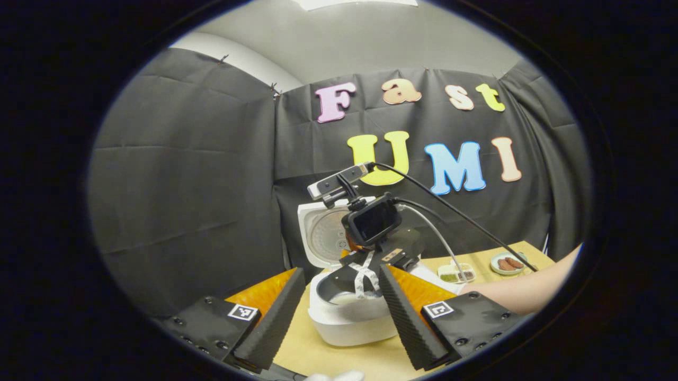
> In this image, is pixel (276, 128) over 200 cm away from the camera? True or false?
false
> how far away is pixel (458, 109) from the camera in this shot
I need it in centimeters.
Depth: 75.7 cm.
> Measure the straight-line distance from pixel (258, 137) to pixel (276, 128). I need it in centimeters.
Roughly 18.5 cm.
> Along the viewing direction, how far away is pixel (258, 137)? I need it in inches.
Roughly 35.7 in.
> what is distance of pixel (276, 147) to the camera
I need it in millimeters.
About 1028 mm.
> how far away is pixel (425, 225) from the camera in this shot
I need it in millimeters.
Close to 844 mm.
